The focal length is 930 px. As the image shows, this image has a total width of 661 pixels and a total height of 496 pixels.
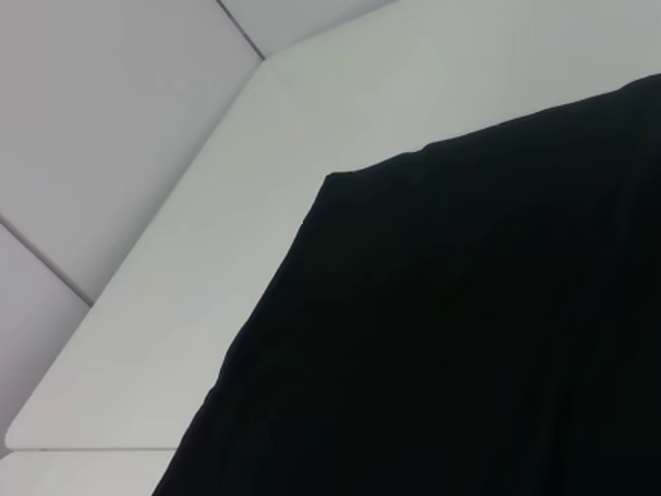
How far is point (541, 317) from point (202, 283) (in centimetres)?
37.3

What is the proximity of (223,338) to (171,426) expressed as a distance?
80 millimetres

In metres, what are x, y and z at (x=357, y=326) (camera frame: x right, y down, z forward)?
(0.018, 0.053, 0.629)

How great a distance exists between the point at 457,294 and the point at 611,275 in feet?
0.341

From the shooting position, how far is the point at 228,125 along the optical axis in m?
1.065

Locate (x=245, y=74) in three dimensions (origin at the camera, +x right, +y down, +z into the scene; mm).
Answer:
(-105, -213, 1131)

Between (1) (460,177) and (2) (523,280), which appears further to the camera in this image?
(1) (460,177)

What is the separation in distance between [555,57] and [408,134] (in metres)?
0.134

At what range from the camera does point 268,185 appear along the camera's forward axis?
0.881 m

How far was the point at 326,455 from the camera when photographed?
0.556 metres

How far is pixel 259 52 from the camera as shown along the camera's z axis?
45.14 inches

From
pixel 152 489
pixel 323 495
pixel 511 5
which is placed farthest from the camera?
pixel 511 5

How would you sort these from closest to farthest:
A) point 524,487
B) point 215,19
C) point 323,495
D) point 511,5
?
point 524,487
point 323,495
point 511,5
point 215,19

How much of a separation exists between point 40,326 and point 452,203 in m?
0.463

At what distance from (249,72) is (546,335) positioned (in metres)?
0.706

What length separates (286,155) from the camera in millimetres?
906

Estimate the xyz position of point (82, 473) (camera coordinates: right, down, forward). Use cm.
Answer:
(-18.8, 17.0, 71.4)

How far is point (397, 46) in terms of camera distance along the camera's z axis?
0.929m

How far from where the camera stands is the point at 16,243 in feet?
2.964

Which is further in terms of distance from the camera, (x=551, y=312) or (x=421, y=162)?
(x=421, y=162)

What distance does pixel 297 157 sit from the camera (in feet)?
2.912

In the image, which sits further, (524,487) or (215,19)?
(215,19)

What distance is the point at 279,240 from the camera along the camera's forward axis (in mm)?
789
